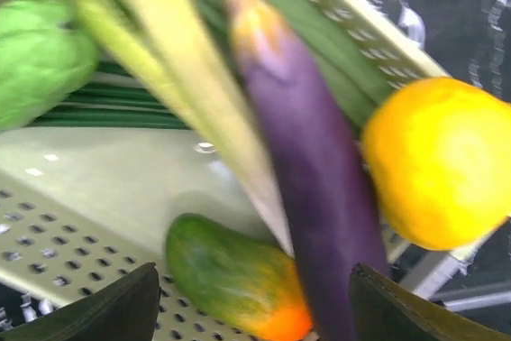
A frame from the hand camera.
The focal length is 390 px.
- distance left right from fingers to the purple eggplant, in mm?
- Right: 31 millimeters.
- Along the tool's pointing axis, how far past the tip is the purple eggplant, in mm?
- About 39 millimeters.
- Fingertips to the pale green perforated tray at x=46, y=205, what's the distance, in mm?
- About 182 millimeters.
